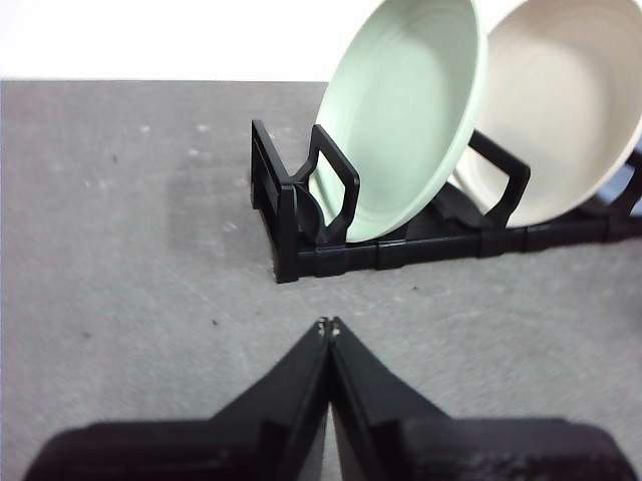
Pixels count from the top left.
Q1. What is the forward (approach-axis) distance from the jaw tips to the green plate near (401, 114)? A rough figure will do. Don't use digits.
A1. twenty-five centimetres

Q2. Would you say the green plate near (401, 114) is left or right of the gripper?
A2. right

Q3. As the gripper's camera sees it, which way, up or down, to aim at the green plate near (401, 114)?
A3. up

